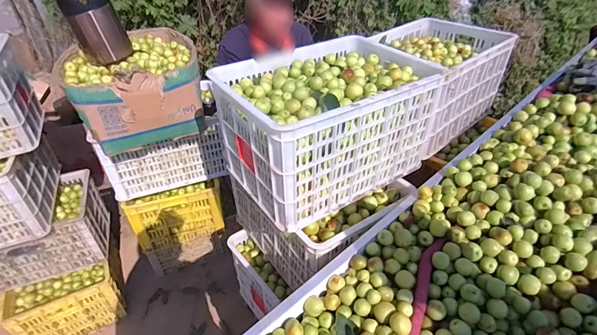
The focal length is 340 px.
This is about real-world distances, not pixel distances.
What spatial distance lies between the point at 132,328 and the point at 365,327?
1295 mm

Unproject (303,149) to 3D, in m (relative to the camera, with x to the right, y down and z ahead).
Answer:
(0.010, -0.035, 0.662)

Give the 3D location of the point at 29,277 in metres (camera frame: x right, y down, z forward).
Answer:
(-1.077, 0.442, 1.381)

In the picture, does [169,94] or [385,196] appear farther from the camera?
[169,94]

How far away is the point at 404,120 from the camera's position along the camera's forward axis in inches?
32.20

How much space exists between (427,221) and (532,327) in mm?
260

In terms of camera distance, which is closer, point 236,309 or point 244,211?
point 244,211

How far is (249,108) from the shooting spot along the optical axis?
706 millimetres

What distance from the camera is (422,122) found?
87.3 centimetres

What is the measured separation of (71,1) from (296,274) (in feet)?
3.488

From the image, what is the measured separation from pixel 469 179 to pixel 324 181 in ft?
1.179

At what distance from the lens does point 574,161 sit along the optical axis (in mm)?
885

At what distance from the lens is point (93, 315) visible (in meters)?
1.456

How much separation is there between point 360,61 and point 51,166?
133.0 centimetres

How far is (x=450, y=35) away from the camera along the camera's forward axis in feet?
4.300

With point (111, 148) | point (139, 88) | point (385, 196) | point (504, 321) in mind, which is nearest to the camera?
point (504, 321)

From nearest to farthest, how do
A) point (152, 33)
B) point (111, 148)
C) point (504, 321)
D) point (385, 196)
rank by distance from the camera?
point (504, 321), point (385, 196), point (111, 148), point (152, 33)

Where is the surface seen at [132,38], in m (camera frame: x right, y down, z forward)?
(-0.643, -0.500, 1.337)

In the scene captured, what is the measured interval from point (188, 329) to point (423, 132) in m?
1.270

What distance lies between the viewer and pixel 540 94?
1138mm

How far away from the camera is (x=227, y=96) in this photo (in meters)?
0.775

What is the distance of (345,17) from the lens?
2.364 m

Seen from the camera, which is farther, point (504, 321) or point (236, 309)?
point (236, 309)
